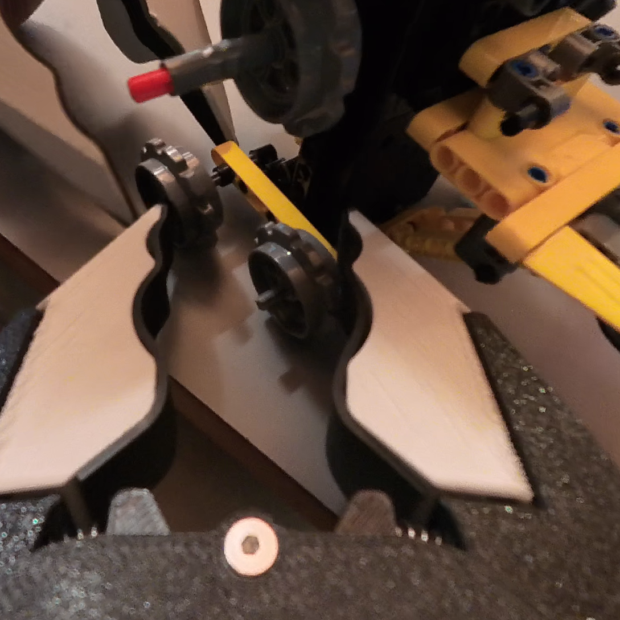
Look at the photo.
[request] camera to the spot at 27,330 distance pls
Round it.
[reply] ~0.08 meters
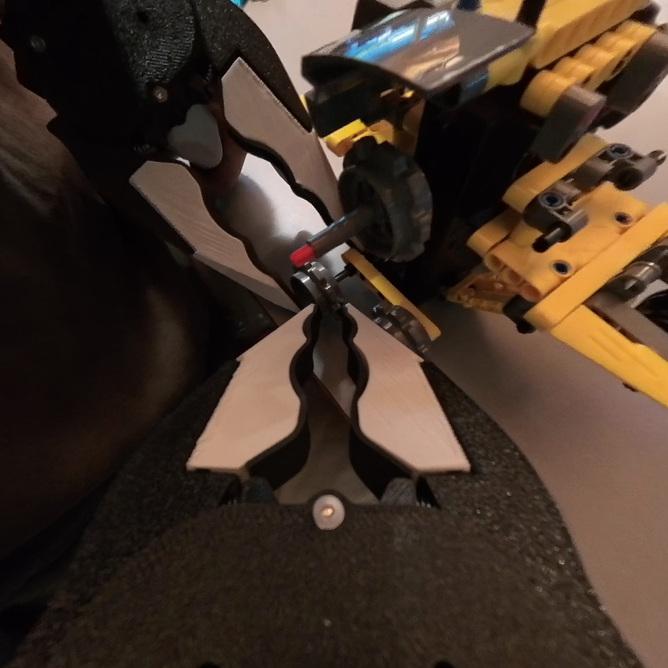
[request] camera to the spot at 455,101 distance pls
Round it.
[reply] ~0.06 meters
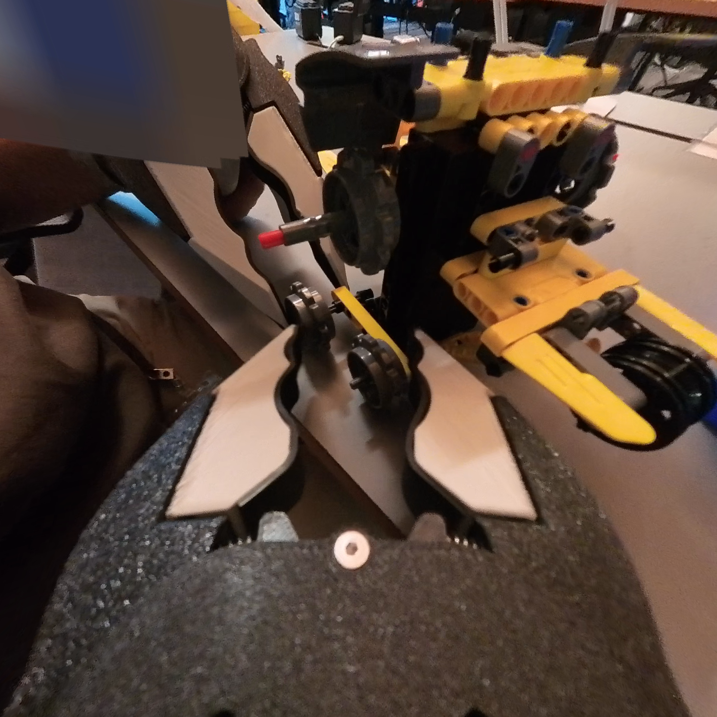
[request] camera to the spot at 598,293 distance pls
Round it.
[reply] ~0.10 meters
